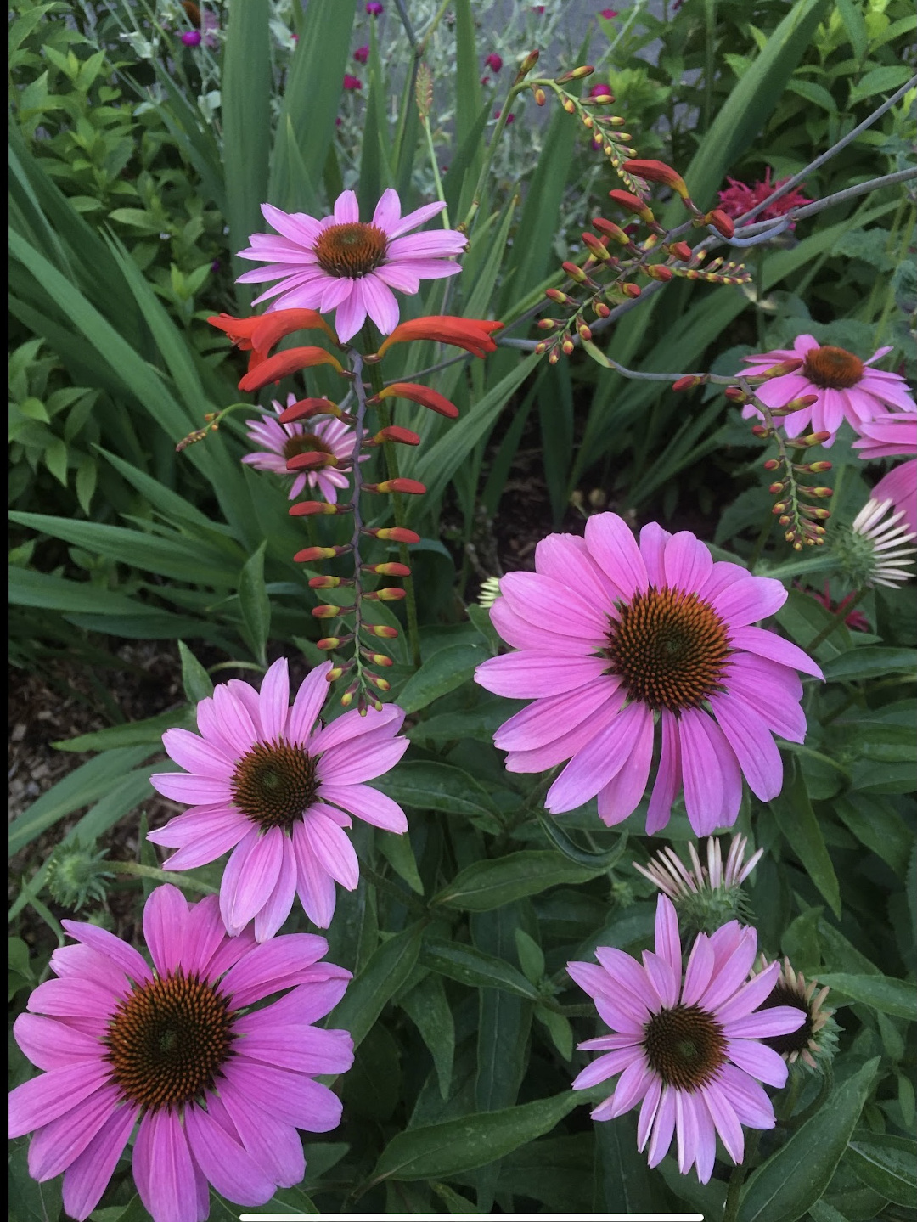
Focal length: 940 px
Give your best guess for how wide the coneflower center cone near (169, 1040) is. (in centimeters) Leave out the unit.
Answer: 3
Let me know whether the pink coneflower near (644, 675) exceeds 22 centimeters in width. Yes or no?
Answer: No
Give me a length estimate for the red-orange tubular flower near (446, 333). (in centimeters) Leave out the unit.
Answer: 4
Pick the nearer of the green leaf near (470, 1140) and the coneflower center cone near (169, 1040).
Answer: coneflower center cone
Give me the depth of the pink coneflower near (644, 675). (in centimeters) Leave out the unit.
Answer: 27
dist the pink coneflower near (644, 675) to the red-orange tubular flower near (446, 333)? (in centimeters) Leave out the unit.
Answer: 13
